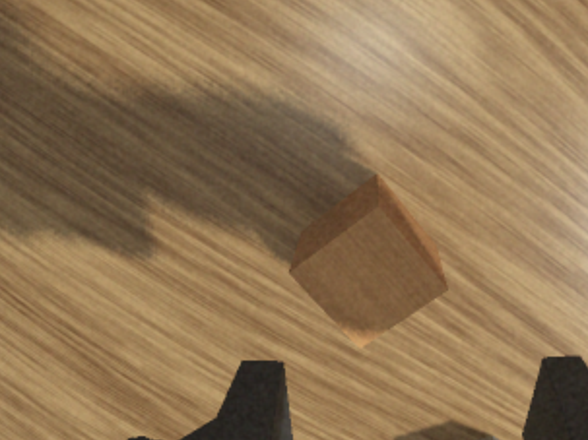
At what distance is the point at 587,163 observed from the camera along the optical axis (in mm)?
130

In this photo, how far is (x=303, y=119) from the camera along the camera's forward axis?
5.37 inches

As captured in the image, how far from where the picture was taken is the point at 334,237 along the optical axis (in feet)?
0.393

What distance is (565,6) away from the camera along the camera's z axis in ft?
0.384

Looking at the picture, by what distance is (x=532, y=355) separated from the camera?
152 mm

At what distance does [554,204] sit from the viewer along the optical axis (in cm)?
13.5

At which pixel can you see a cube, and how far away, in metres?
(367, 262), 0.120 metres
